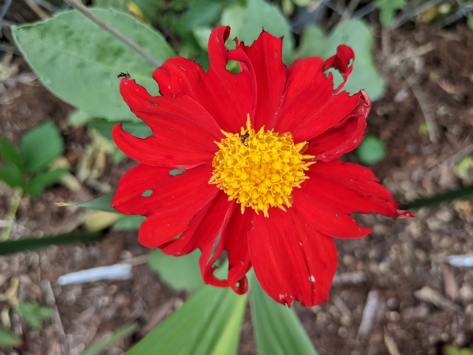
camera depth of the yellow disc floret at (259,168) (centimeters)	13.0
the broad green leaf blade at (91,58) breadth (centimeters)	4.3
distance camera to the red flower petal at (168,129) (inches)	5.1
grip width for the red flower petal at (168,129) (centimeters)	1.8
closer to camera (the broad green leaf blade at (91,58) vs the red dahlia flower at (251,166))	red dahlia flower
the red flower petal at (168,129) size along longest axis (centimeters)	2.8
